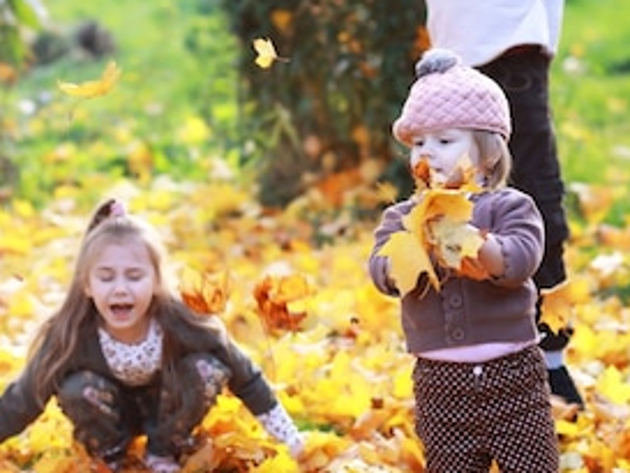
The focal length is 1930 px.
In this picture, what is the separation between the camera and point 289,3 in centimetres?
686

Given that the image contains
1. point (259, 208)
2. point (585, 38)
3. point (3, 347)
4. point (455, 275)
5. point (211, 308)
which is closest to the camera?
point (455, 275)

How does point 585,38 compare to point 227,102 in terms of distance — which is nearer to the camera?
point 227,102

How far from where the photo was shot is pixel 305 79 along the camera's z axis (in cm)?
691

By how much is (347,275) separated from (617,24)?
15.8ft

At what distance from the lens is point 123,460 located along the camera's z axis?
411cm

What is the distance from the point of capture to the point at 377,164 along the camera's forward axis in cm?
684

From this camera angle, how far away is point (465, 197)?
2.94 metres

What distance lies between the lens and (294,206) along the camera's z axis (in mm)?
6716

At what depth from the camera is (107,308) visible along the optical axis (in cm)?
399

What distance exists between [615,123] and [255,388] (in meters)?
4.29

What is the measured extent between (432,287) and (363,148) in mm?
3761

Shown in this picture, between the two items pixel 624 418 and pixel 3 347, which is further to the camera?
pixel 3 347

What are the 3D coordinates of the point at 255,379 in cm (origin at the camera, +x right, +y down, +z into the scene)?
(-13, 30, 403)

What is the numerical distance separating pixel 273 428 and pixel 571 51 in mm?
5750

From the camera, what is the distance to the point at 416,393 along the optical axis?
325cm

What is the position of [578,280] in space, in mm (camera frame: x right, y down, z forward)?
(735, 122, 5463)

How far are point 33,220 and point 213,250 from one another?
36.8 inches

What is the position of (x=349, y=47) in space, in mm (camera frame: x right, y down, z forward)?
(121, -663, 6754)

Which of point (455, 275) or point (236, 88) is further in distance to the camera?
point (236, 88)

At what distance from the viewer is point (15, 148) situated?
7890 mm

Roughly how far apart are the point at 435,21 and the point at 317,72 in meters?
2.57

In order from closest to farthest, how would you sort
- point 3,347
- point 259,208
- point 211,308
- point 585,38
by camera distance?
point 211,308 < point 3,347 < point 259,208 < point 585,38
